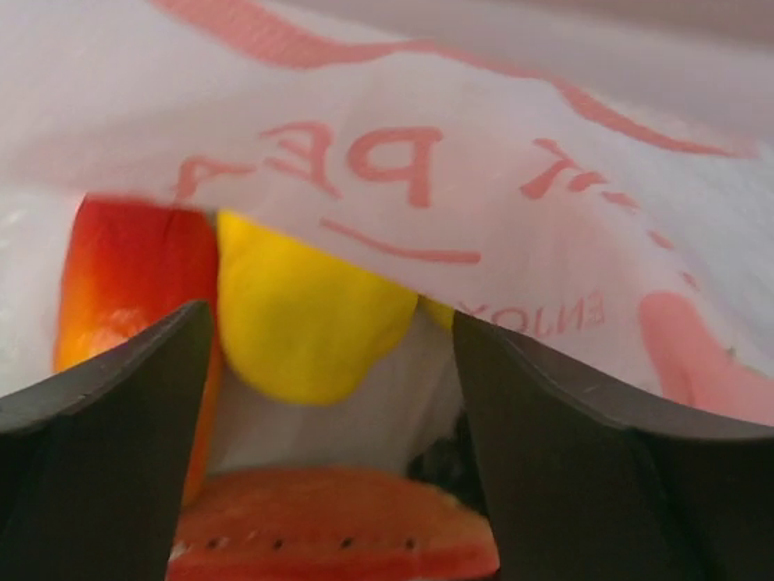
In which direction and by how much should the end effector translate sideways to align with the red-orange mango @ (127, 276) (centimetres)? left 6.6 cm
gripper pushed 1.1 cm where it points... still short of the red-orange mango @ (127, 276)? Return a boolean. true
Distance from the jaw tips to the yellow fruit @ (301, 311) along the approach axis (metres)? ~0.017 m
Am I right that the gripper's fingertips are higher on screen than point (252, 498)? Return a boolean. true
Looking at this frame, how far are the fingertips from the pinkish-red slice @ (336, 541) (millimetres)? ~77 mm
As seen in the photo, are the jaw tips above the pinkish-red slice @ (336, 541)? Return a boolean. true
